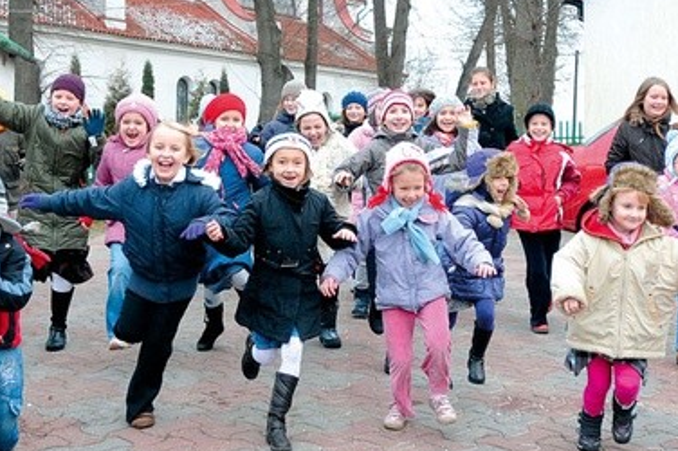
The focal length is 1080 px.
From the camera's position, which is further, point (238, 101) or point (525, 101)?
point (525, 101)

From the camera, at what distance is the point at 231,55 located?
39.8 meters

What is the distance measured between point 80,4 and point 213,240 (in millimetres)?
33526

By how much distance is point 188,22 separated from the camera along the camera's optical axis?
40077mm

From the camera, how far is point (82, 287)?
1124cm

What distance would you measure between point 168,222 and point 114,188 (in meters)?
0.35

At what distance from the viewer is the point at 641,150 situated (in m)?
8.06

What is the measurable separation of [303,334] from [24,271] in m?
1.46

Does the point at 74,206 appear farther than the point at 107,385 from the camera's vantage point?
No

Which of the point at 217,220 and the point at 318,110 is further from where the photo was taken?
the point at 318,110

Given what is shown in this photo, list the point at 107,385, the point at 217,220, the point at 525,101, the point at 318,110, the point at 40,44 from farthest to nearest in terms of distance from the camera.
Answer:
the point at 40,44
the point at 525,101
the point at 318,110
the point at 107,385
the point at 217,220

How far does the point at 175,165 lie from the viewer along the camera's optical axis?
17.9 feet

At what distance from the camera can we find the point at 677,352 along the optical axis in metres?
7.50

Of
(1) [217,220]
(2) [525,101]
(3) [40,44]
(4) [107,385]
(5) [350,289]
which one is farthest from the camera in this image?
(3) [40,44]

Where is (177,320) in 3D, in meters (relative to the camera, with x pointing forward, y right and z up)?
(5.60, -0.84, -0.49)

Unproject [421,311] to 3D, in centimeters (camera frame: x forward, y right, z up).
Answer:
(569, 42, -45)

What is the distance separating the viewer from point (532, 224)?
823 centimetres

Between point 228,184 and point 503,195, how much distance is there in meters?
1.89

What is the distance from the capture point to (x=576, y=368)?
17.7 ft

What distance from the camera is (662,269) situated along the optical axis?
526cm

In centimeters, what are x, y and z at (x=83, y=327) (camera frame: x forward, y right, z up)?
(869, -207, -83)

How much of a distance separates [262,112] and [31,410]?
649 inches

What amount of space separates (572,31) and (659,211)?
109 ft
